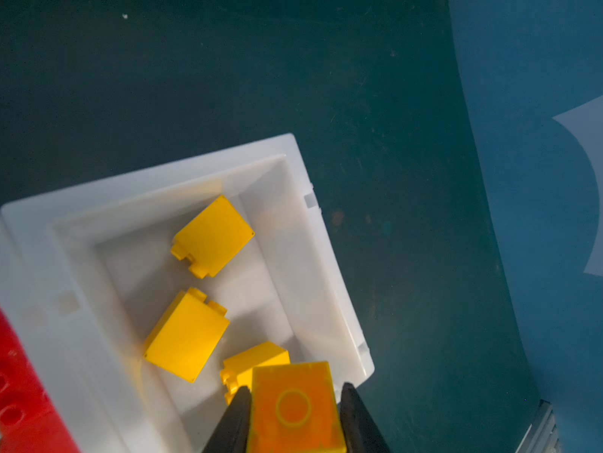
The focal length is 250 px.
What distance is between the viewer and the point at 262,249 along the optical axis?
0.635 ft

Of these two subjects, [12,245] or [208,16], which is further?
[208,16]

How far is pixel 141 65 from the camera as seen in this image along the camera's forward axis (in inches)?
6.80

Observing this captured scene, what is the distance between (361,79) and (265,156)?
0.199 m

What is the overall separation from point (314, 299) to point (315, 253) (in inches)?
1.25

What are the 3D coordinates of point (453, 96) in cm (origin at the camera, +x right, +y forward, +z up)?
(20.6, 36.0, 16.4)

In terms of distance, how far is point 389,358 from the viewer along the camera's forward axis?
0.859 feet

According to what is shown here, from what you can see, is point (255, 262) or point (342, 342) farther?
point (255, 262)

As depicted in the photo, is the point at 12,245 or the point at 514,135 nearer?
the point at 12,245

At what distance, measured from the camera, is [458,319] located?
12.87 inches

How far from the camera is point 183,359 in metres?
0.137

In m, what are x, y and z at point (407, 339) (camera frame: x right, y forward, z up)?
(0.118, 0.278, -0.118)

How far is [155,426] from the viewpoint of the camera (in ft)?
0.327

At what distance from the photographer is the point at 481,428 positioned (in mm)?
334

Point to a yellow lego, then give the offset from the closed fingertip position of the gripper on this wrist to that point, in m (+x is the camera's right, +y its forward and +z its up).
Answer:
(292,408), offset (0.000, -0.016, 0.004)

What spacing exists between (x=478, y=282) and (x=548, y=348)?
163mm

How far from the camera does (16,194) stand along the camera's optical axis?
0.136 meters

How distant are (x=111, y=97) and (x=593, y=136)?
0.472 meters
